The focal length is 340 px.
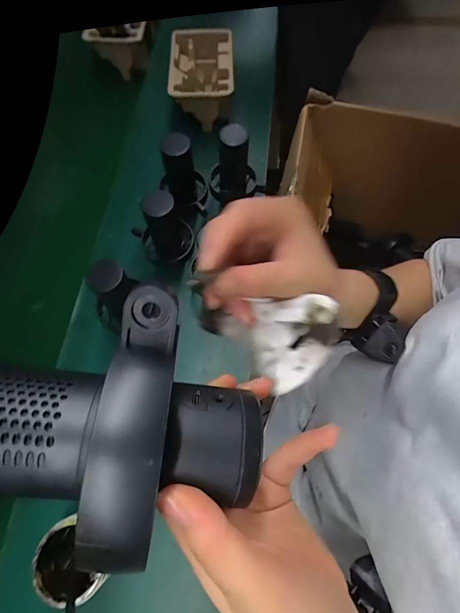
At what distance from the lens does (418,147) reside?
677 millimetres

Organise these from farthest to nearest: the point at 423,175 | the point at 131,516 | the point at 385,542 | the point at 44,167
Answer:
1. the point at 44,167
2. the point at 423,175
3. the point at 385,542
4. the point at 131,516

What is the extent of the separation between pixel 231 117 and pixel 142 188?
348 millimetres

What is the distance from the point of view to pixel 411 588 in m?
0.19

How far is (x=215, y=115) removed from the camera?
718mm

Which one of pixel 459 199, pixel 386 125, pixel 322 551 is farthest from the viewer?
pixel 459 199

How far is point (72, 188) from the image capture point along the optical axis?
1.03 metres

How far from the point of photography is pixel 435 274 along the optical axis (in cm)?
34.5

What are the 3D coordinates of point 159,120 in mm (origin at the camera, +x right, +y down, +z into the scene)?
(-162, -428, 777)

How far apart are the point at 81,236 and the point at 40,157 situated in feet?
0.85

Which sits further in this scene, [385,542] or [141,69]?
[141,69]

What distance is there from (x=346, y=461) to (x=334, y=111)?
1.867ft

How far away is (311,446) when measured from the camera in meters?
0.18

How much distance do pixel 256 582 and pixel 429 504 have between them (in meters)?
0.13

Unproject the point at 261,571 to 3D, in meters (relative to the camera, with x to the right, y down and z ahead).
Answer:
(0.012, 0.104, 0.132)

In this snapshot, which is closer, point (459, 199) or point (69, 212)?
point (459, 199)

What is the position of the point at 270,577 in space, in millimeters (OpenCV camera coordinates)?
(16, 106, 132)

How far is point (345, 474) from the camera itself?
28.2 cm

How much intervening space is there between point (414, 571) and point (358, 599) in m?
0.07

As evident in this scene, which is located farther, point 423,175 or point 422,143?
point 423,175

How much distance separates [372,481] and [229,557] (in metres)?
0.15

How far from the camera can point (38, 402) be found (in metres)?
0.14

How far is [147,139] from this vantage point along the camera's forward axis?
836 mm
